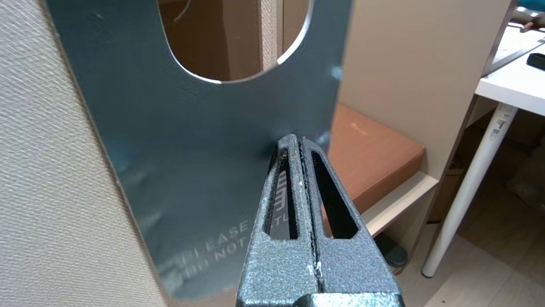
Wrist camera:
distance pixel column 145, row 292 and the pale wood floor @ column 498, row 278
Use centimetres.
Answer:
around 127.9 cm
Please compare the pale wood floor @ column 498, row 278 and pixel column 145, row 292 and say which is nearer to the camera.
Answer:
pixel column 145, row 292
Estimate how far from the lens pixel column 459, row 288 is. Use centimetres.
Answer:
around 103.6 cm
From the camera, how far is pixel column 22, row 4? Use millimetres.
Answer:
around 95 mm
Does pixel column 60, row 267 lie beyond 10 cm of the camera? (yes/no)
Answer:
yes
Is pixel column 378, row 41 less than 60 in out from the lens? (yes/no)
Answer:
yes
